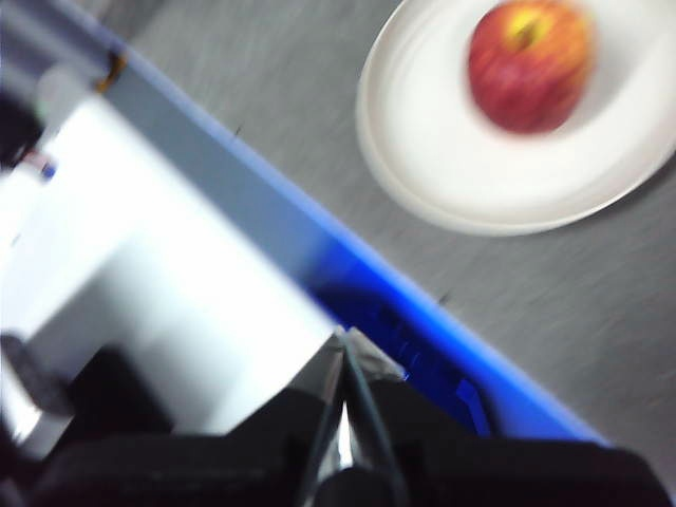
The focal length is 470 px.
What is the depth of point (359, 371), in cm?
10.4
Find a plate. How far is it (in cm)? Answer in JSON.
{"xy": [444, 158], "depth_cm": 32.5}
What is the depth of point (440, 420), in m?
0.085
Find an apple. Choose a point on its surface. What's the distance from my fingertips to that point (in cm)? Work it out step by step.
Where the fingertips would meet: pixel (346, 343), depth ~ 13.4 cm
Apple: pixel (528, 63), depth ~ 25.1 cm
Ahead = object depth - fingertip depth = 25.1 - 13.4 = 11.7 cm
Right of the fingertips ~ 9.5 cm
Down from the fingertips ~ -12.4 cm
Straight-line distance = sqrt(ahead**2 + right**2 + down**2) = sqrt(11.7**2 + 9.5**2 + (-12.4)**2) = 19.5 cm
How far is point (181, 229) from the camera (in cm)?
38.3
